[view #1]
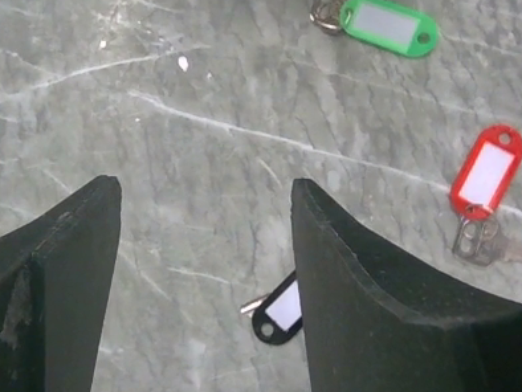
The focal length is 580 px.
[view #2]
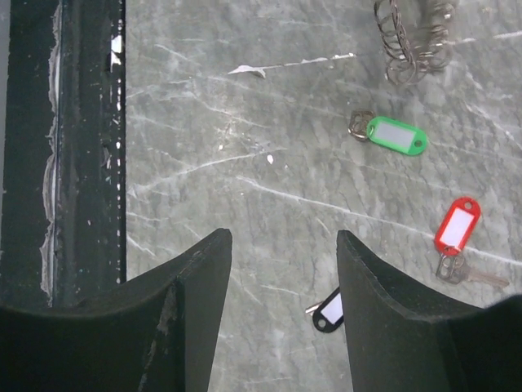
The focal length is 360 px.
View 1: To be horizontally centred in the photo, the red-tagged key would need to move left.
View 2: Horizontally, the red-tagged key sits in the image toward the right.
